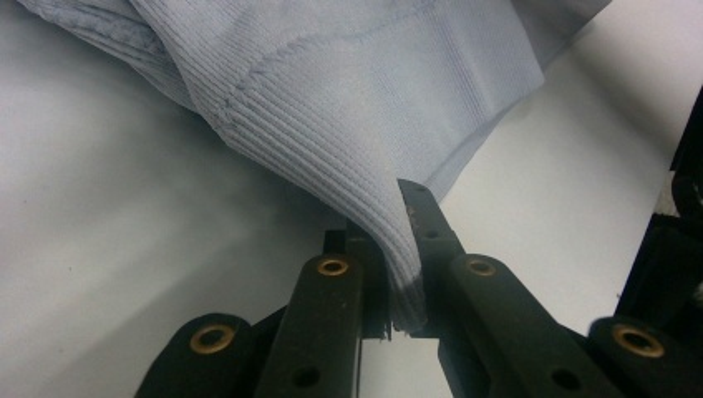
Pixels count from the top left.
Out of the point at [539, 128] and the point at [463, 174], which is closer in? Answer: point at [463, 174]
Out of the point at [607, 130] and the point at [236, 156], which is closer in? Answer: point at [236, 156]
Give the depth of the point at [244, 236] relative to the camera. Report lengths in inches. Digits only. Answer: 4.6
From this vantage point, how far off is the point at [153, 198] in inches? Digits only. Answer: 4.3
